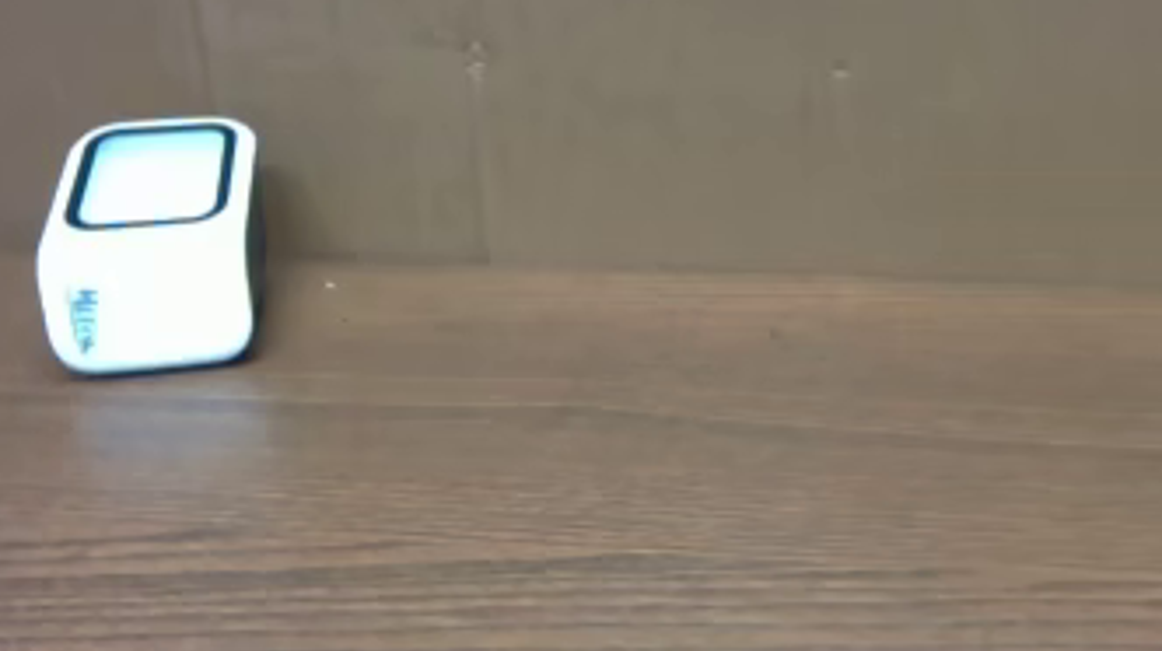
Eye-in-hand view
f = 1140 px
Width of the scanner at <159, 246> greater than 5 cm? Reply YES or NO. YES.
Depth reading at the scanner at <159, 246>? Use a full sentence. The camera's distance to the scanner at <159, 246> comes out to 50.9 cm.
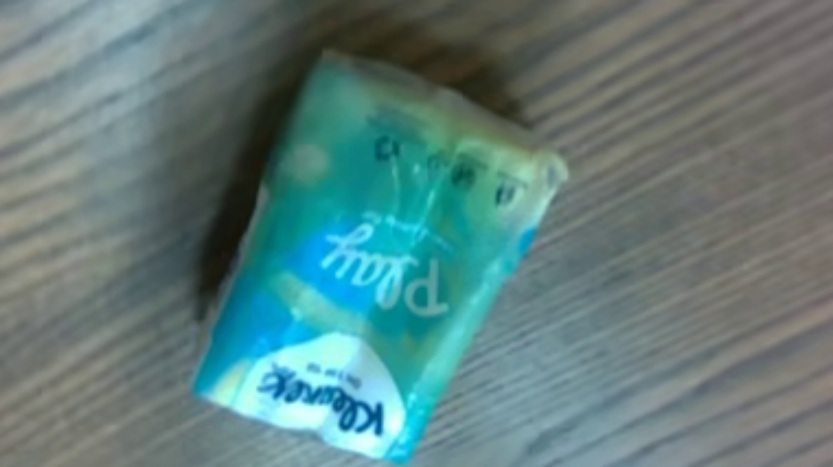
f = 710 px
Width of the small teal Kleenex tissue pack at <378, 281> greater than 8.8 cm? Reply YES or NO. NO.
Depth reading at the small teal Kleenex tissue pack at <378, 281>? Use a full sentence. The camera's distance to the small teal Kleenex tissue pack at <378, 281> comes out to 13.5 cm.
